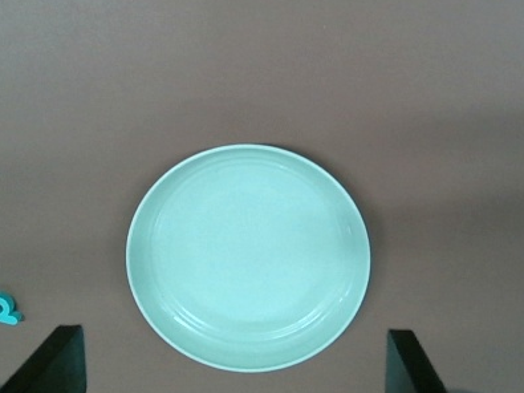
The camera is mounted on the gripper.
Measured across, the blue plate at pixel x=248, y=254 comes to 198 millimeters.
The estimated depth of the blue plate at pixel x=248, y=254 from the camera is 438 millimeters.
